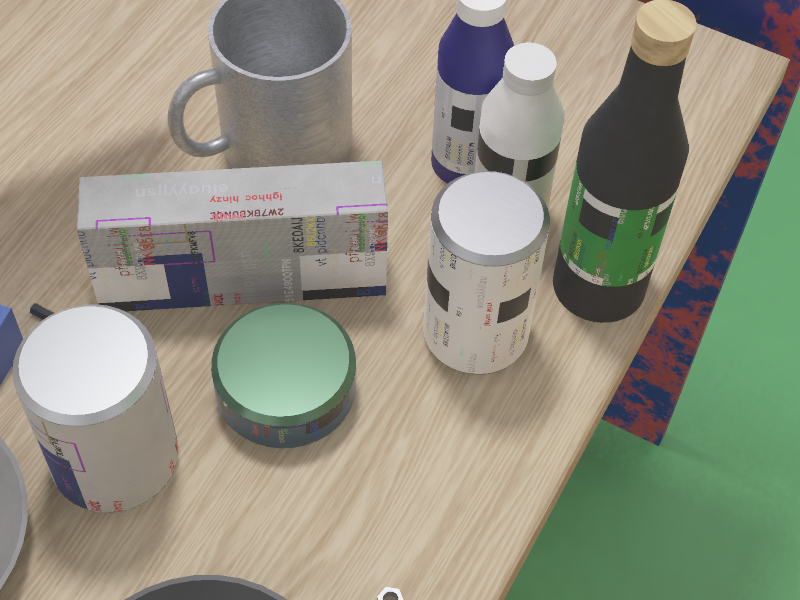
is the can at (284, 375) further away than 60 cm from cam Answer: Yes.
What is the direct line distance between the box at (235, 235) and point (64, 390)? Use cm. Round it. Answer: Close to 15 cm.
camera to the box at (235, 235) distance pls
Use cm. Round it. Answer: It's 79 cm away.
Depth estimate for point (439, 355), please. Use cm. Round it. Answer: 82 cm, roughly.
need distance the can at (284, 375) to the bottle at (627, 173)
Use cm. Round it. Answer: About 23 cm apart.
For the log: distance between point (439, 355) and point (274, 252)? Use cm. Round it. Answer: About 12 cm apart.
